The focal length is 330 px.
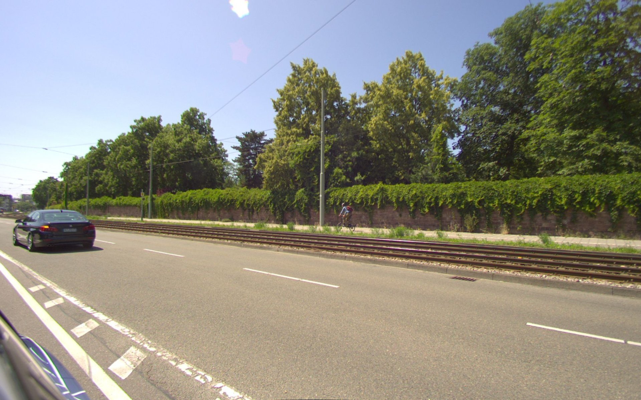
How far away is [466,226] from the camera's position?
767 inches

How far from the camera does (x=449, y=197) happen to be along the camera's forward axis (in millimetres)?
19775

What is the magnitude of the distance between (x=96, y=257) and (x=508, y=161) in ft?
87.9

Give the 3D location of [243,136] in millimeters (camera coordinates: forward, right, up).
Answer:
(61591, -13274, 11141)

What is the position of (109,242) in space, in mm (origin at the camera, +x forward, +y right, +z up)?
(14002, -8648, -1794)

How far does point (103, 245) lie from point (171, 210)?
106 feet

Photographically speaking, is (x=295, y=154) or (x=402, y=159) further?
(x=402, y=159)

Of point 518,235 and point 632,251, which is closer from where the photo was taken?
point 632,251

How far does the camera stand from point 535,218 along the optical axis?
17.4 meters

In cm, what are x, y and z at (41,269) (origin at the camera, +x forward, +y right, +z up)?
(767, -632, -158)

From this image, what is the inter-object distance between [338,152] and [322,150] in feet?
24.2

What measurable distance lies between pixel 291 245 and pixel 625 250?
1152 cm

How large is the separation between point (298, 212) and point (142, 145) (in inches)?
1533

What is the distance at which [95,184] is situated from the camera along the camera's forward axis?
7036 centimetres

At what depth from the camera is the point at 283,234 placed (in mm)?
18377

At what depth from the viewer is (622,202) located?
14.9m

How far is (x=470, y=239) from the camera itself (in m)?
14.5

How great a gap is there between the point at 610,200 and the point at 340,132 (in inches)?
748

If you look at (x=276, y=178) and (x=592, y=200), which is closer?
(x=592, y=200)

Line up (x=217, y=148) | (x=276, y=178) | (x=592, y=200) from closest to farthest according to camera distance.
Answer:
(x=592, y=200) < (x=276, y=178) < (x=217, y=148)

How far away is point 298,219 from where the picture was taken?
2833cm

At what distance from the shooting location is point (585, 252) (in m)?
11.1

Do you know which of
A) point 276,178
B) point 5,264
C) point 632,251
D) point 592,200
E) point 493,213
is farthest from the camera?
point 276,178
